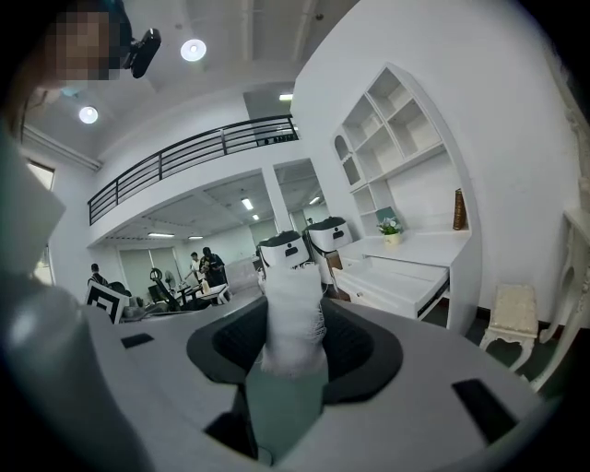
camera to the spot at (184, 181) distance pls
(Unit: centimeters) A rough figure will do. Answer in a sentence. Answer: The camera sees the spot at (184, 181) at a depth of 210 cm.
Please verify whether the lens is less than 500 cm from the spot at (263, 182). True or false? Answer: True
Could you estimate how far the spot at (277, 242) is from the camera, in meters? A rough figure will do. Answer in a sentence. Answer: The spot at (277, 242) appears at a camera distance of 1.59 m.
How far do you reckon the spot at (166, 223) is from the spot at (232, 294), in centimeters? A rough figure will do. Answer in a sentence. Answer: The spot at (232, 294) lies at a distance from the spot at (166, 223) of about 392 cm.
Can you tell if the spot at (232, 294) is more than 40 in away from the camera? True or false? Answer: True
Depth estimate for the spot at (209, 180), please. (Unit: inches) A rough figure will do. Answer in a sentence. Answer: In this image, the depth of the spot at (209, 180) is roughly 87 in.
